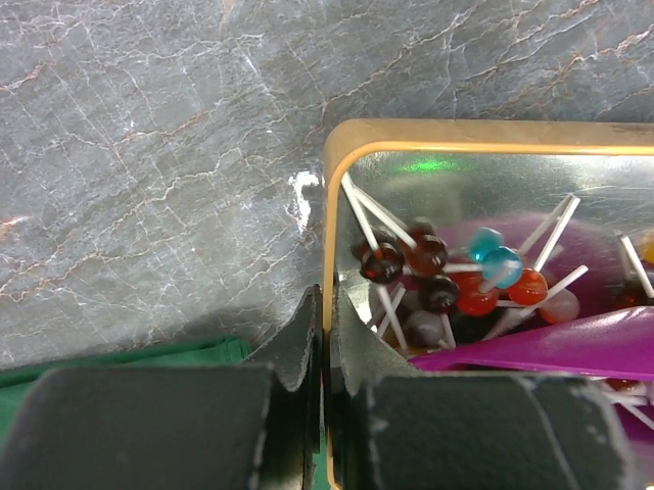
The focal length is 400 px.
the spot at pixel x=100, y=76 camera depth - 17.4 centimetres
the spot at pixel x=146, y=202 camera depth - 18.7 centimetres
the spot at pixel x=564, y=282 camera depth - 17.5 centimetres
the spot at pixel x=364, y=275 camera depth - 16.3 centimetres
the spot at pixel x=127, y=141 camera depth - 18.1 centimetres
the spot at pixel x=437, y=69 camera depth - 16.7 centimetres
